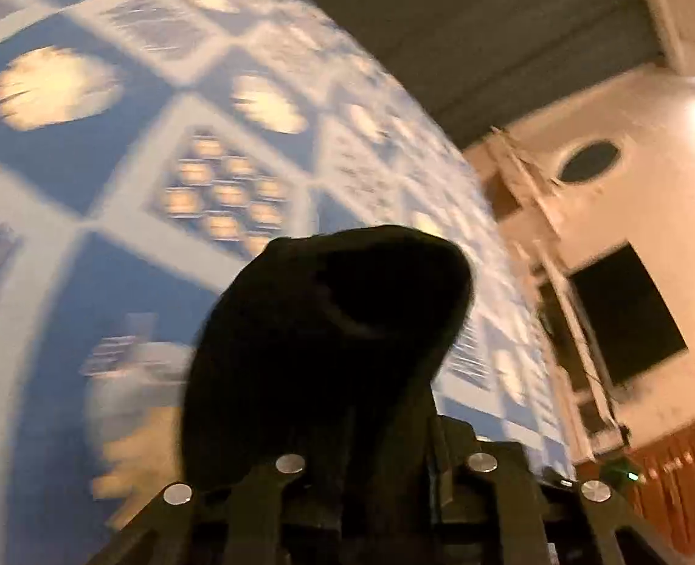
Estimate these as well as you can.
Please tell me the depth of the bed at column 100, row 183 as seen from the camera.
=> Its depth is about 25.3 centimeters.
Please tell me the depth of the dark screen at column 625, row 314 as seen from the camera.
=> Its depth is about 173.7 centimeters.
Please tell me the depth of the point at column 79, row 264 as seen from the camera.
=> Its depth is about 21.5 centimeters.
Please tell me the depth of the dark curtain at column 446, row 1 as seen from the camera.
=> Its depth is about 222.7 centimeters.
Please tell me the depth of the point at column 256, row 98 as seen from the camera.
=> Its depth is about 50.7 centimeters.
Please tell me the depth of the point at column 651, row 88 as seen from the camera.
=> Its depth is about 227.4 centimeters.
